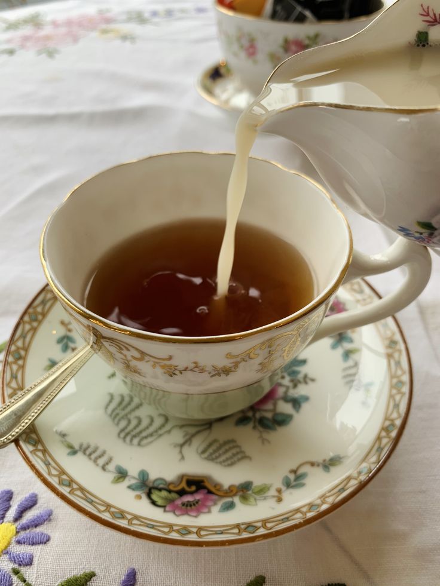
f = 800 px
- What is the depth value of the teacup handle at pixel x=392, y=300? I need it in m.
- 0.233 metres
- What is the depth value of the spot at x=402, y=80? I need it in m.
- 0.219 metres
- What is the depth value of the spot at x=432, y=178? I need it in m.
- 0.195 metres
